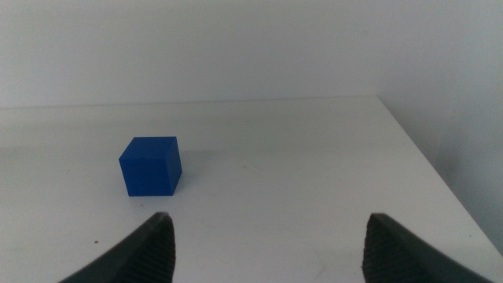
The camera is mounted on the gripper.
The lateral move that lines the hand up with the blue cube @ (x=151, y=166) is 11.8 centimetres left.
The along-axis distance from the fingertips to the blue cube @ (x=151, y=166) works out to 25.6 centimetres.
